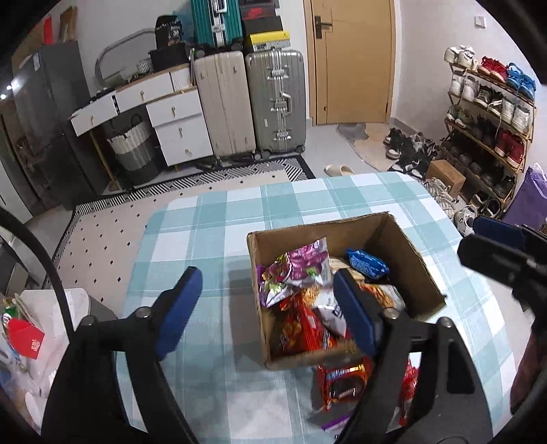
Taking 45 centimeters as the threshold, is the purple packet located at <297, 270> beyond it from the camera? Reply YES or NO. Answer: NO
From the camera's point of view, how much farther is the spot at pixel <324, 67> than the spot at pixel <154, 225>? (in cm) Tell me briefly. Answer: Something like 138.7 centimeters.
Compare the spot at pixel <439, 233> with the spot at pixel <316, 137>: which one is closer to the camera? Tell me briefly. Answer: Should be the spot at pixel <439, 233>.
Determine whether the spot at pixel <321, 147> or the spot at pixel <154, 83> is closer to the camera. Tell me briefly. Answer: The closer one is the spot at pixel <154, 83>.
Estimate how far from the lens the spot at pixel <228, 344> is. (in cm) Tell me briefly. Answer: It's 28.0 centimeters away.
